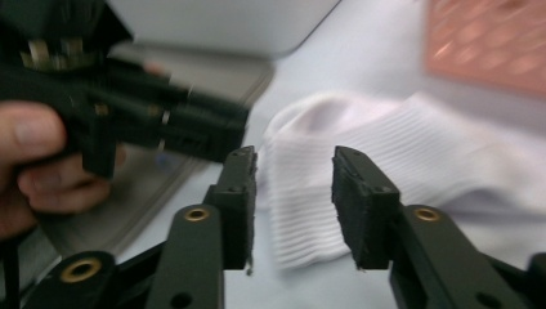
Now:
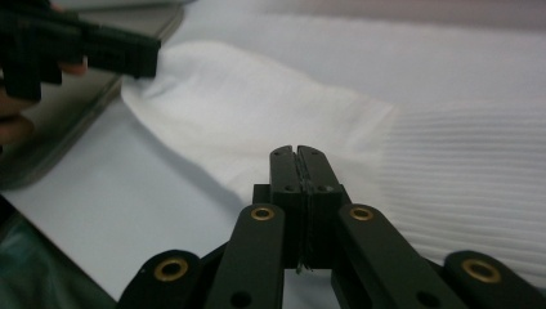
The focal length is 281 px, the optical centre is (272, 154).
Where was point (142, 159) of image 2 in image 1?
hidden
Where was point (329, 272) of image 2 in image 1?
on the gripper
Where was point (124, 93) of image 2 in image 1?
hidden
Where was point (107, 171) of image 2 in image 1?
hidden
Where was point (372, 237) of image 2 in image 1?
on the gripper
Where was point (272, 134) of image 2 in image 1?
hidden
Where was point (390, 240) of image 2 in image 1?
on the gripper
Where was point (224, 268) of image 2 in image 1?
on the gripper
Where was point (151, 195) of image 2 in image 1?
out of view
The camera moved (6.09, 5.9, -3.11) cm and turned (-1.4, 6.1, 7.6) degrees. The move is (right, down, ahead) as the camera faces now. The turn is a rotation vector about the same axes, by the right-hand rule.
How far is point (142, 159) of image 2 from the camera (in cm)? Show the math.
In image 1: hidden, so can't triangulate
Depth by eye: about 18.8 cm
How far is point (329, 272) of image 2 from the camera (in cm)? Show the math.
In image 1: it moves with the camera, so can't triangulate
Depth by eye: about 10.4 cm
